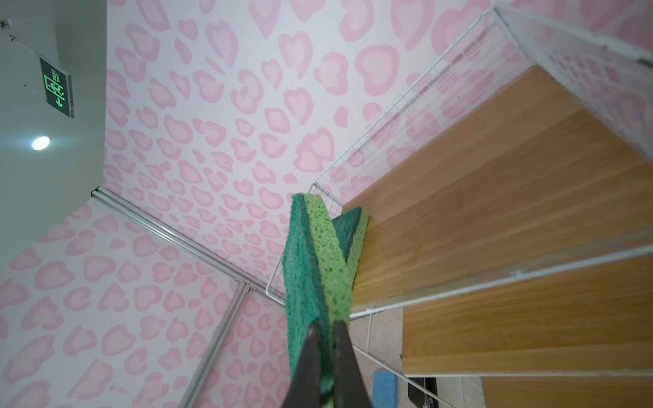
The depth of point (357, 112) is 0.42 m.
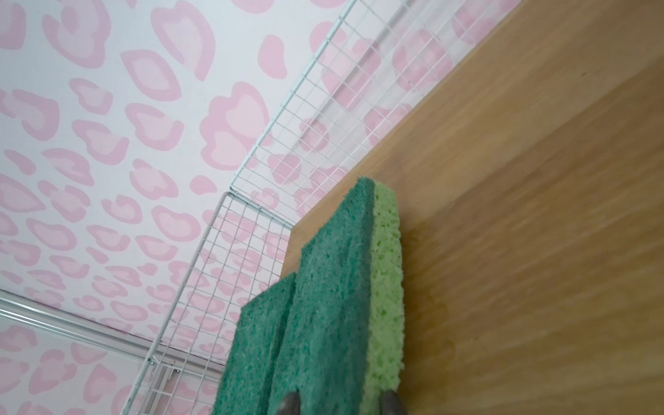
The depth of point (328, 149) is 0.38 m.
